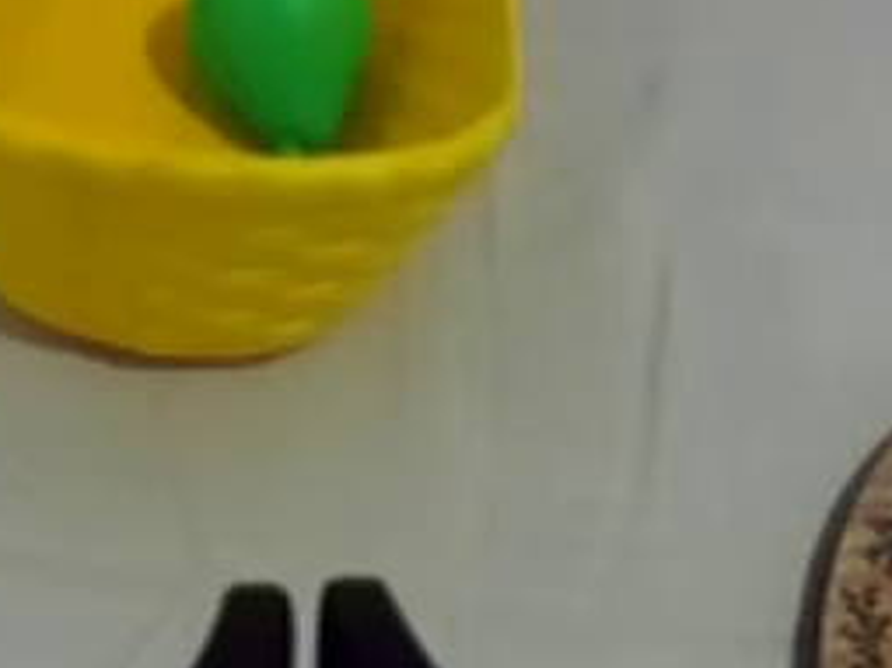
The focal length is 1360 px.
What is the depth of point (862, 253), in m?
0.525
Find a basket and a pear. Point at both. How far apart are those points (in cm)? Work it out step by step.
Basket: at (162, 246), depth ≈ 38.5 cm
Pear: at (285, 40), depth ≈ 46.9 cm
Gap in the image plane ≈ 9.0 cm
Depth gap = 46.9 - 38.5 = 8.4 cm
Distance = √(gap in the image plane² + depth gap²) = √(9.0² + 8.4²) = 12.3 cm
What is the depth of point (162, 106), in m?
0.508
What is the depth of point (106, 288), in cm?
41.1
